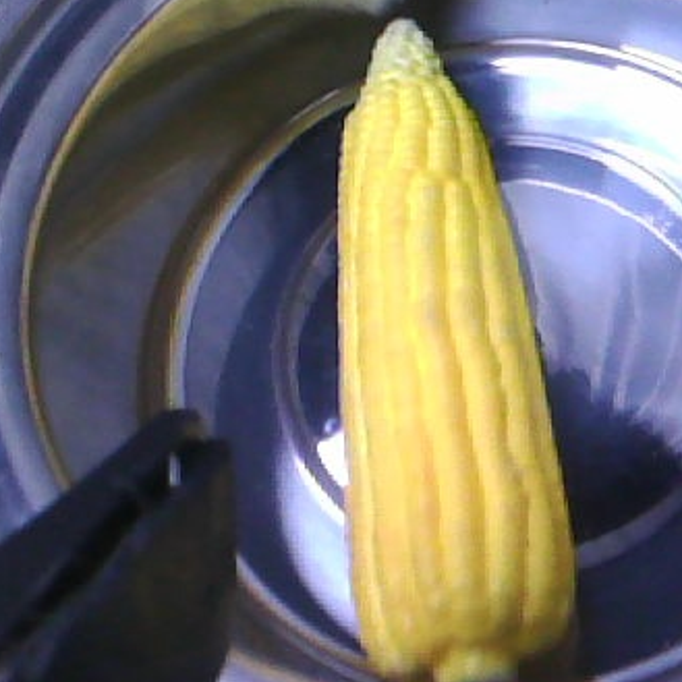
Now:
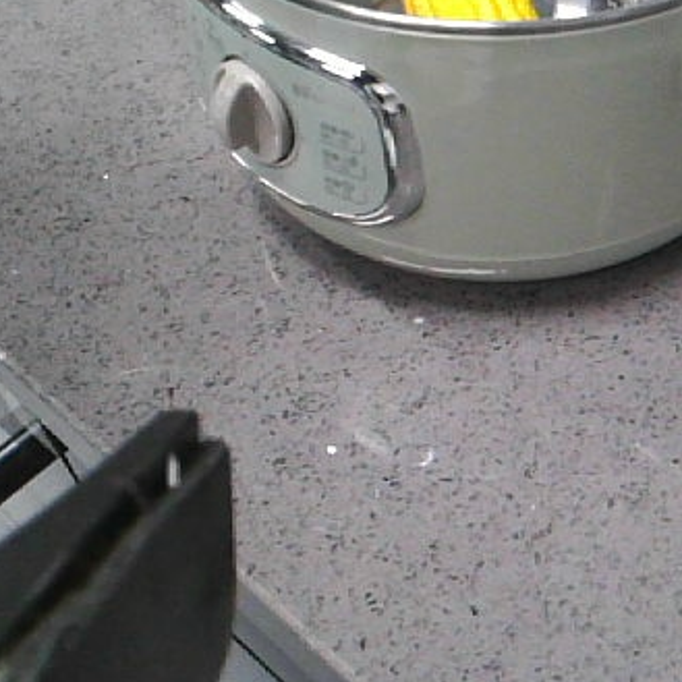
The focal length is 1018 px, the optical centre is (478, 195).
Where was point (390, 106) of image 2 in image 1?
out of view
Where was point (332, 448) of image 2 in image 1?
out of view
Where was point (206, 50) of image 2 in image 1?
out of view
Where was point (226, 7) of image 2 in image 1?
out of view
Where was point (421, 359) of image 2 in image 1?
out of view
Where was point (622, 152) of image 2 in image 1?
out of view
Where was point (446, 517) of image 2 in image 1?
out of view
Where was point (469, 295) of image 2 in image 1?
out of view
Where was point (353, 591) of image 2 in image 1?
out of view
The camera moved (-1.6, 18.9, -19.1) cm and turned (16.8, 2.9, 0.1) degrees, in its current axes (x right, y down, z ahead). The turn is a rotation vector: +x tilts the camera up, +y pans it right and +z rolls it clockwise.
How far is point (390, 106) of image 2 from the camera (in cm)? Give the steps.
Same point in image 1: out of view, so can't triangulate
Estimated depth ≈ 32.5 cm
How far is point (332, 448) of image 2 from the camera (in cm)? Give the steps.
Same point in image 1: out of view, so can't triangulate
Estimated depth ≈ 35.8 cm
